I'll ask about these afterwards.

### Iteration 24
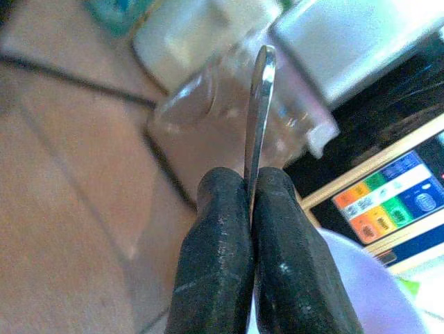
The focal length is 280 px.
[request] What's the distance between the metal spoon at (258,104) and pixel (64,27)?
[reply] Somewhere around 269 millimeters.
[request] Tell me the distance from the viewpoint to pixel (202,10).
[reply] Looks like 308 millimeters.
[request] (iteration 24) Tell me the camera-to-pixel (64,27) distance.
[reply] Roughly 254 millimeters.
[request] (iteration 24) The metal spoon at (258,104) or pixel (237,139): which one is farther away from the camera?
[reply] The farther one is pixel (237,139).

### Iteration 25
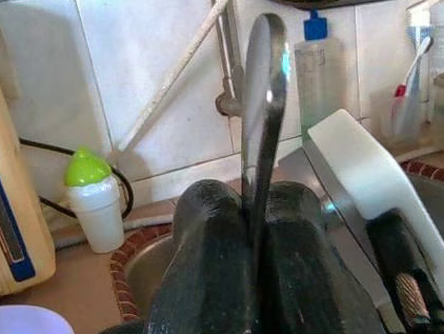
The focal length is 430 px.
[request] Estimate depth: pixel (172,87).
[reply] The depth is 542 millimeters.
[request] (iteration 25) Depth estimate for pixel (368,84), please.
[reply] It's roughly 664 millimeters from the lens.
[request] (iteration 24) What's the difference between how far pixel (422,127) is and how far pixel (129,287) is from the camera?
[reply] Pixel (422,127) sits 139 millimeters further back.
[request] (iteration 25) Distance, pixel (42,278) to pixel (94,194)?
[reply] About 96 millimeters apart.
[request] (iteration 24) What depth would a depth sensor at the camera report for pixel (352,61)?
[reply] Estimated at 194 millimeters.
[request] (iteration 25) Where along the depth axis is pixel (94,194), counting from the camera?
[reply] Close to 425 millimeters.
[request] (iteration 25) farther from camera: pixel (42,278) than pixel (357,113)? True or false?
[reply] False
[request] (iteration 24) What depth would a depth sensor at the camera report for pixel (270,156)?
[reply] Roughly 225 millimeters from the viewpoint.
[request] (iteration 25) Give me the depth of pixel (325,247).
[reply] Its depth is about 69 millimeters.
